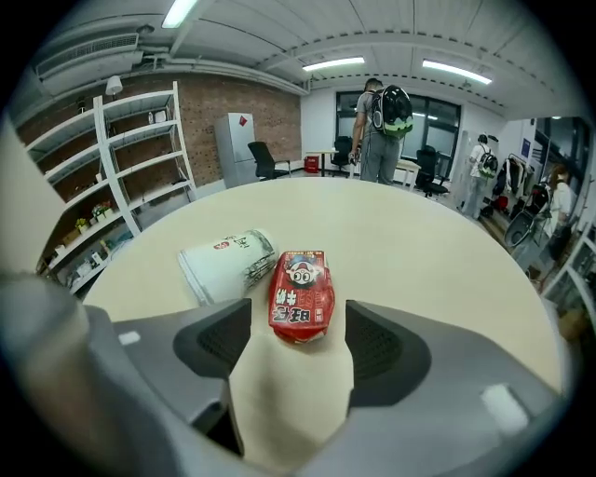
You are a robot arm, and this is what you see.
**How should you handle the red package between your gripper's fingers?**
Close your fingers gently on its sides and avoid squeezing hard, so that you don't crush or burst it.

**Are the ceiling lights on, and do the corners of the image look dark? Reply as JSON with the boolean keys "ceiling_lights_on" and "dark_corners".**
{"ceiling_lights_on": true, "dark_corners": true}

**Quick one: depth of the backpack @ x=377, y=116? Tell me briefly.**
Around 0.97 meters.

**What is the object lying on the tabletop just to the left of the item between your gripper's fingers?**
It is a whitish cup lying on its side.

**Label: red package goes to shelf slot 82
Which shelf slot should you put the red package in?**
The red package should go in shelf slot 82.

